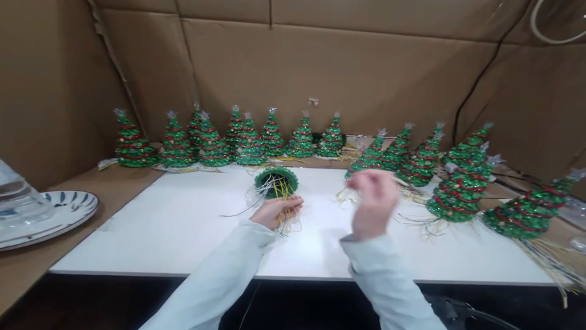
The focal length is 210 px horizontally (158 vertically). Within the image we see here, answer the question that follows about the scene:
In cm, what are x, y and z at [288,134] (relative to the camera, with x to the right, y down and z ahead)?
(-1.5, -14.1, 77.7)

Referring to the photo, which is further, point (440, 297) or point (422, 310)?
point (440, 297)

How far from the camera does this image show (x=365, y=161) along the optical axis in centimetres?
56.9

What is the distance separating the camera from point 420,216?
45.7 cm

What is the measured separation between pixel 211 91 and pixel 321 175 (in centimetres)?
48.2

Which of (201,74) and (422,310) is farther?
(201,74)

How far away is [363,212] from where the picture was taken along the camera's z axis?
0.220 meters

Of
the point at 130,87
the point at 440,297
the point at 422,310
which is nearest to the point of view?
the point at 422,310

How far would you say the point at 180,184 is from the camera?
0.552 m

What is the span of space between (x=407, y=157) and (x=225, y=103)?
62.1cm

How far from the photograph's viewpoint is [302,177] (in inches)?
24.72

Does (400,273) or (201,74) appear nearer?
(400,273)

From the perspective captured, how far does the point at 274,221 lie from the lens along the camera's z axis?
387mm

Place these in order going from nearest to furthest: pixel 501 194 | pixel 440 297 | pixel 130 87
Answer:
1. pixel 440 297
2. pixel 501 194
3. pixel 130 87

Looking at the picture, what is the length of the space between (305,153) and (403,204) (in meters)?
0.380

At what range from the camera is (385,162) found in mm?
688

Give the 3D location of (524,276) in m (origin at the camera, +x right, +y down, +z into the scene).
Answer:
(0.393, 0.250, 0.308)

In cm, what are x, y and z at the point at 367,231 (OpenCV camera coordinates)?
(8.4, 10.0, 22.4)

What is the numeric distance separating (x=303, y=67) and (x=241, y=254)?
68.4 centimetres

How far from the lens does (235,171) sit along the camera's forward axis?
641mm

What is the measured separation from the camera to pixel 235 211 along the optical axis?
1.505ft

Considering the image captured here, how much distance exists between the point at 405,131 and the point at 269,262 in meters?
0.597

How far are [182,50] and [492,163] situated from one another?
83.8 cm
